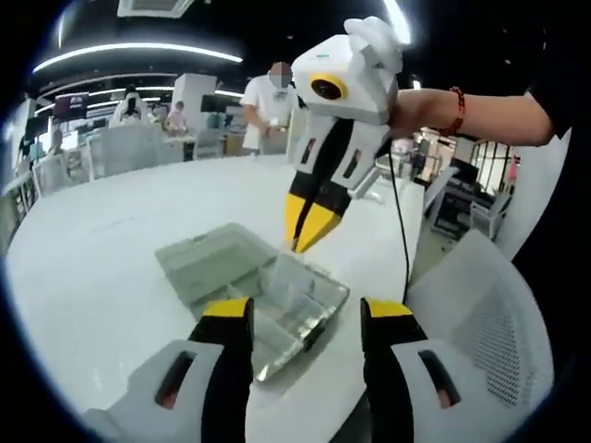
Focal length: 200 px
Find which of the box at column 318, row 308 and point column 266, row 368 lies farther from the camera.
Answer: box at column 318, row 308
Who's closer to the camera, point column 403, row 256 or point column 323, row 132?
Answer: point column 323, row 132
What's the z-distance of point column 342, row 292 from the camera (centimeters)? Roughly is fine. Just the number.
Answer: 23
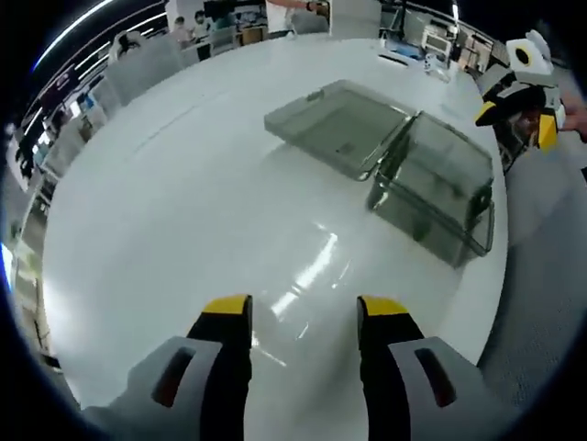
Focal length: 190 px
Find which of the white table at column 184, row 202 and point column 413, row 67 lies farther from the camera.
Answer: point column 413, row 67
Who's closer to the camera, point column 378, row 267 or the box at column 436, row 193?
Answer: point column 378, row 267
What's the z-distance of point column 280, row 299 from the camera (centimeters)? Roughly is fine. Just the number.
Answer: 14
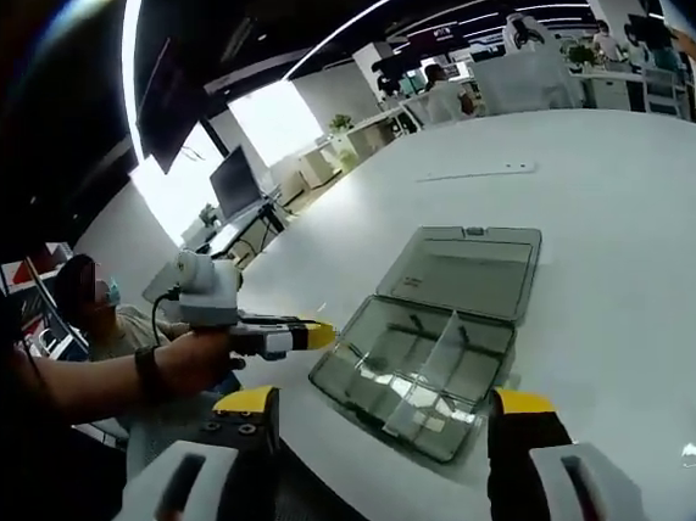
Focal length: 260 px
Find which of point column 199, row 180 and point column 493, row 280 lies farther from the camera.
Answer: point column 199, row 180
Who's closer to the camera, point column 407, row 313 or point column 433, row 122?
Answer: point column 407, row 313
What's the z-distance of point column 343, row 133 from the camera (centimeters)? Roughly is fine. Just the number.
Answer: 391
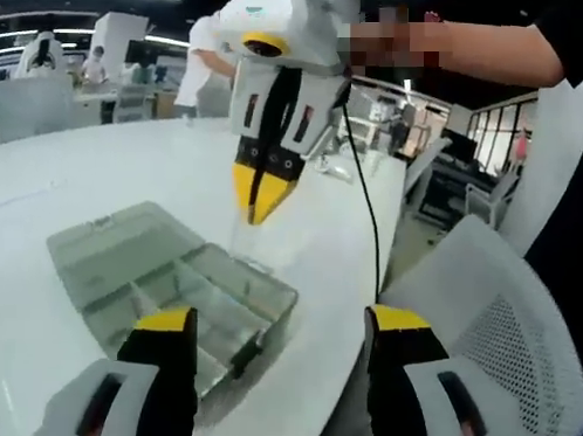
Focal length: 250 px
Find which of point column 123, row 101 and the box at column 173, row 279 lies farther from the camera.
Answer: point column 123, row 101
Who's closer to the camera, point column 127, row 32 or point column 163, row 143?
Answer: point column 163, row 143
What's the z-distance of point column 437, row 222 from the camera (centimeters)? Roughly is fine. Just the number.
Answer: 270
